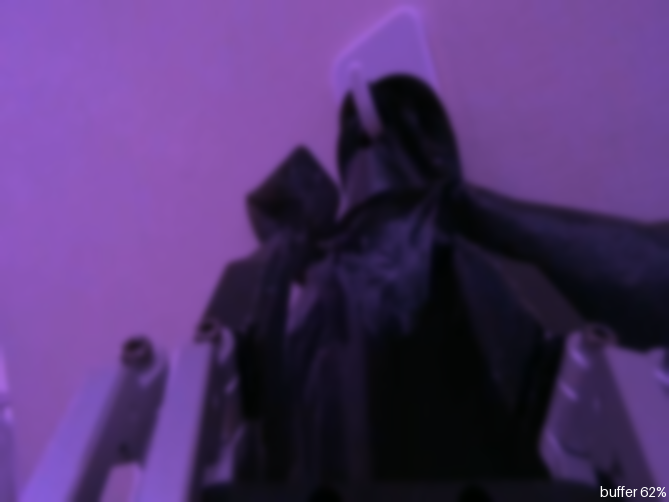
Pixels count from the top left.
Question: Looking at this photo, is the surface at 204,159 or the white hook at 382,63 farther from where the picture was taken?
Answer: surface at 204,159

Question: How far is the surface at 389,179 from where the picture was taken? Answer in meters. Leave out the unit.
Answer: 0.121

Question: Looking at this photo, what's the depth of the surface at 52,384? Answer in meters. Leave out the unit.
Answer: 0.375

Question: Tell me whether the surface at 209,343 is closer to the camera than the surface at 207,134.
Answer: Yes

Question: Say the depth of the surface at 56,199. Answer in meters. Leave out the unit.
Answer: 0.347

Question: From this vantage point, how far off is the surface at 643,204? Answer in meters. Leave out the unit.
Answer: 0.124

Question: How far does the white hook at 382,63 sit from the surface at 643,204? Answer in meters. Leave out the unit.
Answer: 0.116

